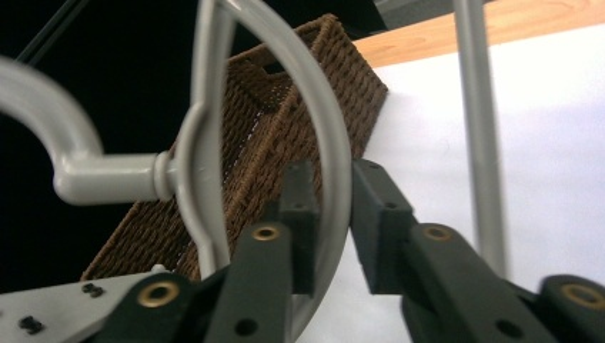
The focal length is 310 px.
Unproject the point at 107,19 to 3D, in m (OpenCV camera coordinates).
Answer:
(-0.558, -0.436, 0.884)

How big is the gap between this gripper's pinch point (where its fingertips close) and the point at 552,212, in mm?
197

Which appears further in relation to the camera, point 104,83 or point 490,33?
point 104,83

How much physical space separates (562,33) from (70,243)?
1195 mm

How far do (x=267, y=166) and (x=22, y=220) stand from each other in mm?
955

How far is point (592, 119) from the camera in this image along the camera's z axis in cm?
22.8

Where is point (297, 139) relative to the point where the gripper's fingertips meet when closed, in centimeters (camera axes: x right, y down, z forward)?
(-1.3, -3.7, 18.4)

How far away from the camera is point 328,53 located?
31.6cm

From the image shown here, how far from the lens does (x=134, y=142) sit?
96.4 centimetres

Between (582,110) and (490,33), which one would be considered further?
(490,33)

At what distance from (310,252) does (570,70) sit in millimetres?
304

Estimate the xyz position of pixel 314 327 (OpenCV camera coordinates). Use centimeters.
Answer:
(1.2, 14.6, 28.9)

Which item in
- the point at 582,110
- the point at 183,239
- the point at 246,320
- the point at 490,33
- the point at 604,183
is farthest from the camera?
the point at 183,239

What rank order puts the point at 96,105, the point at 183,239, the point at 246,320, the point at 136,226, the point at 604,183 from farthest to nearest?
1. the point at 96,105
2. the point at 183,239
3. the point at 136,226
4. the point at 604,183
5. the point at 246,320

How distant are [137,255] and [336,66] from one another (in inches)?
14.73

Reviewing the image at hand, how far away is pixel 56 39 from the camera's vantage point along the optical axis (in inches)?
32.74

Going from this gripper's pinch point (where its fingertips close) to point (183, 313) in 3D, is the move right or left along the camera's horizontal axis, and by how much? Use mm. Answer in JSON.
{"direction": "left", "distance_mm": 29}

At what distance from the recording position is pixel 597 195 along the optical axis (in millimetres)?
204

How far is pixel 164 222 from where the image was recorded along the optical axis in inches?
18.20

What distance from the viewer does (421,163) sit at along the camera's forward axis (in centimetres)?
30.3

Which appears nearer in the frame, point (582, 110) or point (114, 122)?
point (582, 110)

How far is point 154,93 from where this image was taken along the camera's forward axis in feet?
3.197

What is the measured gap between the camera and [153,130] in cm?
99.2

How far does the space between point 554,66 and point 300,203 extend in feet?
0.999

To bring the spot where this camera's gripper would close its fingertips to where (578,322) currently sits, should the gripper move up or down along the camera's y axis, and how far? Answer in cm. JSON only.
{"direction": "down", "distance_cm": 1.8}

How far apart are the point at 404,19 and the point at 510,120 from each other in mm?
1415

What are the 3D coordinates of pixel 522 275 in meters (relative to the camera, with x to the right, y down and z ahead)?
(0.150, 0.070, 0.208)
